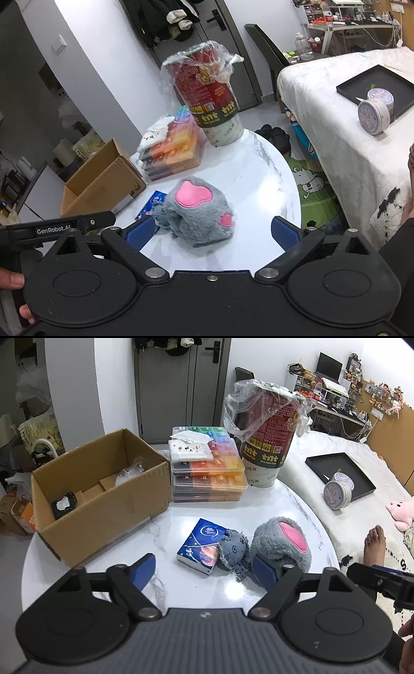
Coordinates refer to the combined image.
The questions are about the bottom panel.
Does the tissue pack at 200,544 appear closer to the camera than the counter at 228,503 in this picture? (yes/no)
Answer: yes
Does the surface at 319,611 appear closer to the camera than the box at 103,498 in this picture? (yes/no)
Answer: yes
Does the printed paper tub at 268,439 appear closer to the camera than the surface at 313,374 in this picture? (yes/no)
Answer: yes
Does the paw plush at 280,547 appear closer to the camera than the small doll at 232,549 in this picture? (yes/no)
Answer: yes
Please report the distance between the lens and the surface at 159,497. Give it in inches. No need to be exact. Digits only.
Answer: 11
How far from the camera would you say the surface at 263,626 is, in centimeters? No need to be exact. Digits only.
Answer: 5
